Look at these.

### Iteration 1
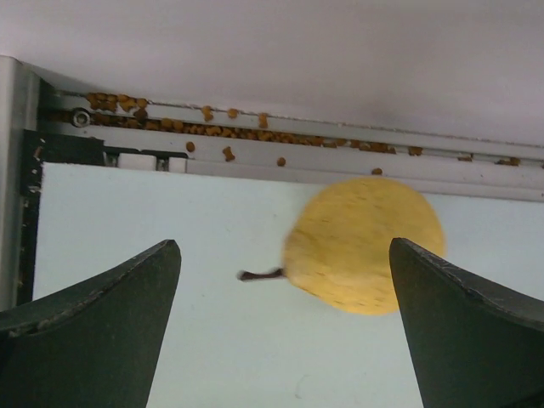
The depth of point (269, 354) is 8.7 inches.
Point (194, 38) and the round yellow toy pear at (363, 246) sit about 5.0 inches from each other.
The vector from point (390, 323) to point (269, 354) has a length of 3.2 inches.
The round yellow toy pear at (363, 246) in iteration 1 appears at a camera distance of 7.2 inches.

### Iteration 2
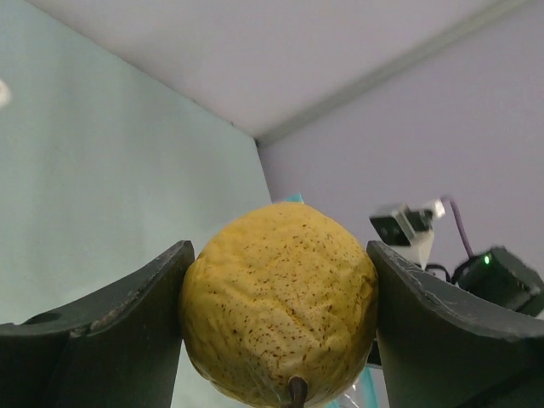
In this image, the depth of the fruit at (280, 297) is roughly 4.0 inches.
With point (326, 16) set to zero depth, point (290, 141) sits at 13.6 inches.

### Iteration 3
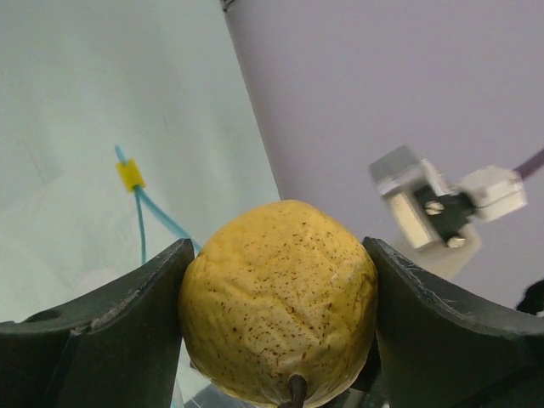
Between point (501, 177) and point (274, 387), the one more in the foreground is point (274, 387).

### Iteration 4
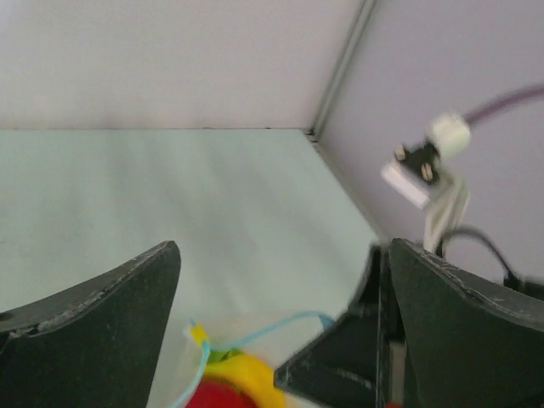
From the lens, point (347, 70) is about 32.3 inches away.
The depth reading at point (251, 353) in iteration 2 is 3.8 inches.
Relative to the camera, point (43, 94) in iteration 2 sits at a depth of 20.1 inches.
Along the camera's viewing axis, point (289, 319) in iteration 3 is 3.9 inches out.
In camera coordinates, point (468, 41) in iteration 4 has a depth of 22.2 inches.
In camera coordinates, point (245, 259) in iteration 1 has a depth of 8.6 inches.
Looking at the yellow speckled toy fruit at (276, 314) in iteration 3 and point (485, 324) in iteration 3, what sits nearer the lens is point (485, 324) in iteration 3.
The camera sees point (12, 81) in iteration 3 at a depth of 16.2 inches.
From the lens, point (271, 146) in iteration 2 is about 43.7 inches away.
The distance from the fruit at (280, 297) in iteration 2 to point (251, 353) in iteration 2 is 0.6 inches.
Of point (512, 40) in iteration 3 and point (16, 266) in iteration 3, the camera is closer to point (16, 266) in iteration 3.
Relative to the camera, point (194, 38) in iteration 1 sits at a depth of 6.5 inches.
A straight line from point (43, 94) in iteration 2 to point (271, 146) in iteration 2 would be 26.6 inches long.
